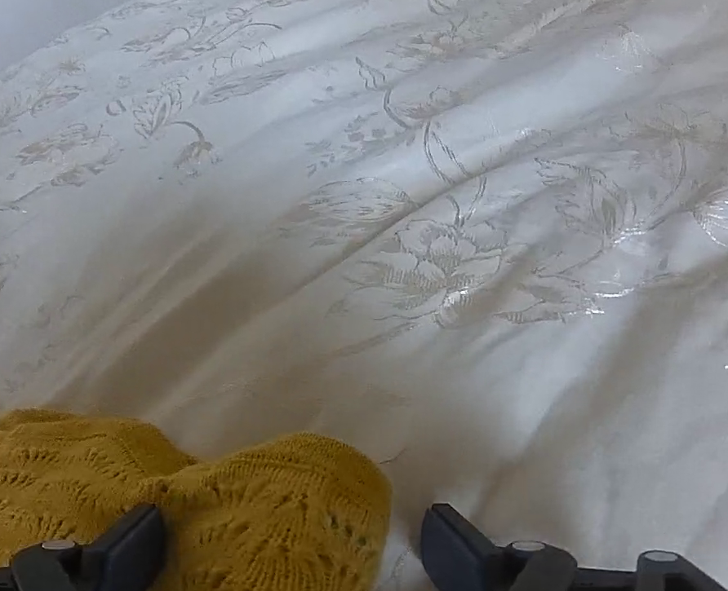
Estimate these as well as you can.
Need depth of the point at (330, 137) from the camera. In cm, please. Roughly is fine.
Approximately 33cm
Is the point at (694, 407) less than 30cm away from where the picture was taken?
Yes
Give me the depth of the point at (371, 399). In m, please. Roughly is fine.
Approximately 0.19m
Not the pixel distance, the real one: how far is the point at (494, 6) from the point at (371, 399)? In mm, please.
Approximately 360mm
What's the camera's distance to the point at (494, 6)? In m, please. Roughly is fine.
Approximately 0.42m
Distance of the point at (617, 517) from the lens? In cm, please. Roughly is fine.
Approximately 14cm
